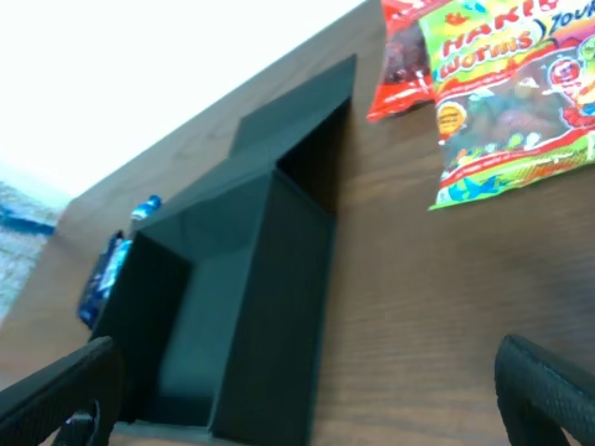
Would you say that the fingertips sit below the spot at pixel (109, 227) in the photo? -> yes
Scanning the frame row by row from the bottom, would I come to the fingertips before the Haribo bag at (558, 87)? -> yes
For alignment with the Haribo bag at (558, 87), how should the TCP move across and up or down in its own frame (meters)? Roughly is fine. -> 0.16 meters to the right, 0.04 meters up
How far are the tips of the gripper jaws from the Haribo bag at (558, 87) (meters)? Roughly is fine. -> 0.25 meters
